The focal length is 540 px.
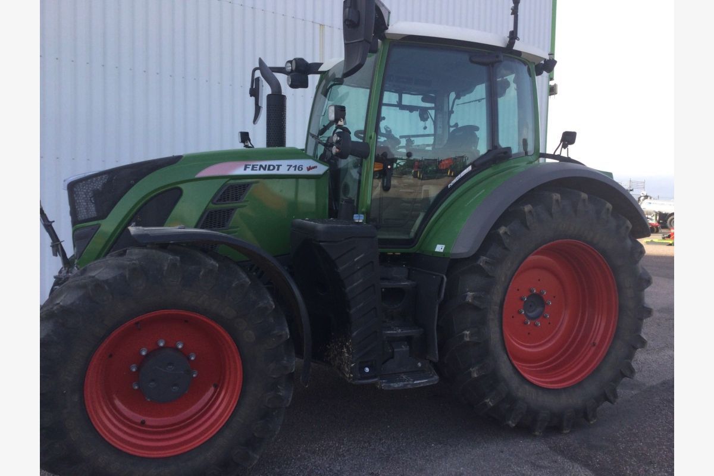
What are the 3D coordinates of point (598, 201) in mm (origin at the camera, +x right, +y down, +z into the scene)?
(1513, -229, 3400)

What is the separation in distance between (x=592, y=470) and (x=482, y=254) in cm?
124

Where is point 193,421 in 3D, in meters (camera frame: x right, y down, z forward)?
(-0.78, 0.87, 2.59)

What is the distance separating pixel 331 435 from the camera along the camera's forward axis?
3.13 m

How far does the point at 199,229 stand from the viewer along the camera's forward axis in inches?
102

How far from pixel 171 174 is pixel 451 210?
5.42ft

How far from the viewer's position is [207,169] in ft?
10.1

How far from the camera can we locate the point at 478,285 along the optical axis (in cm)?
304

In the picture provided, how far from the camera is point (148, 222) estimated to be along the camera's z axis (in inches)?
119

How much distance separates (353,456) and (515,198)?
66.3 inches

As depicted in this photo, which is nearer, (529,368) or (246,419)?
(246,419)

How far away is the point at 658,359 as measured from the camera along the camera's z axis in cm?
473

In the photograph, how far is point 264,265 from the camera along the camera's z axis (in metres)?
2.71

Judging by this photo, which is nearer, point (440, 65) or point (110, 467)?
point (110, 467)

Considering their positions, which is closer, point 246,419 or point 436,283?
point 246,419

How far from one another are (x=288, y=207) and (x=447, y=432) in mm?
1627

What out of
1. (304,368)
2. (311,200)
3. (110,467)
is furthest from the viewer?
(311,200)

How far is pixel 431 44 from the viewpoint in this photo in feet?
10.8

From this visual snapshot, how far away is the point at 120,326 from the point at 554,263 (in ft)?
8.37

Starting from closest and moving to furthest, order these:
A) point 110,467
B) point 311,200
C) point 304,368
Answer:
point 110,467 < point 304,368 < point 311,200

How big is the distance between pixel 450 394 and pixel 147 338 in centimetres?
217

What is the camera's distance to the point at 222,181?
308 centimetres

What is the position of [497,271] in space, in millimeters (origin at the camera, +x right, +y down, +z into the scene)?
(792, 186, 3059)
